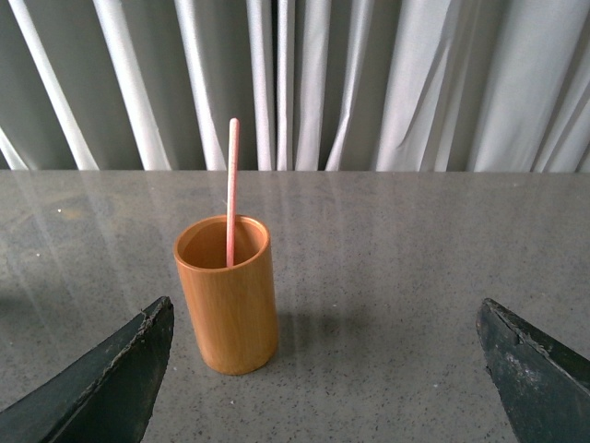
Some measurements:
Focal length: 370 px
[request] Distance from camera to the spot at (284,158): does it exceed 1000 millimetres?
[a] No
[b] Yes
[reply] [a] No
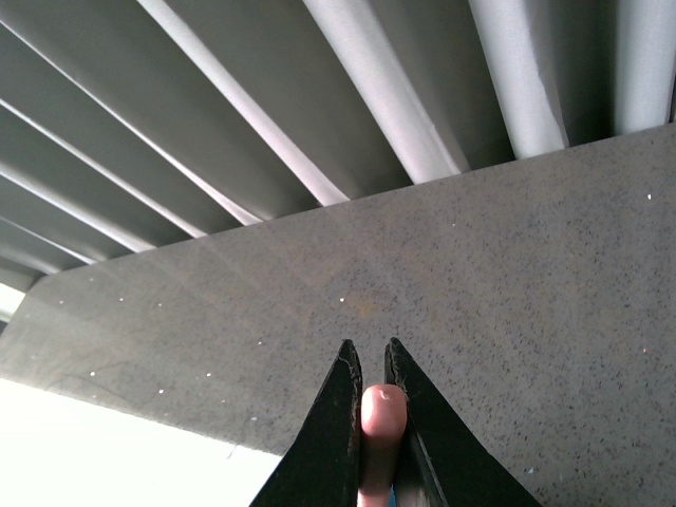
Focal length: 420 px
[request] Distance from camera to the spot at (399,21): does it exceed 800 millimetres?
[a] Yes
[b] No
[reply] [b] No
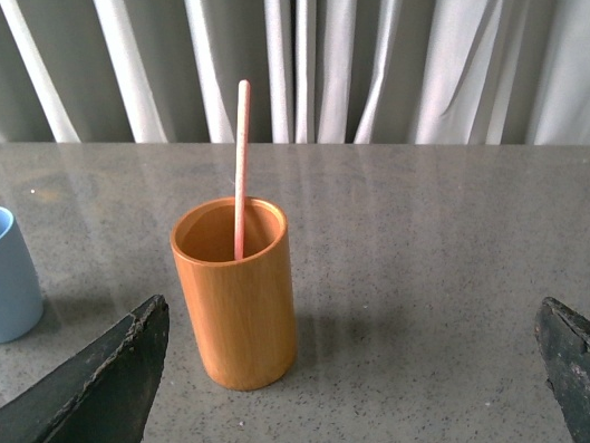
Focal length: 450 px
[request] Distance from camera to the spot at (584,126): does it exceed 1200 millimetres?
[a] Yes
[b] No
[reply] [b] No
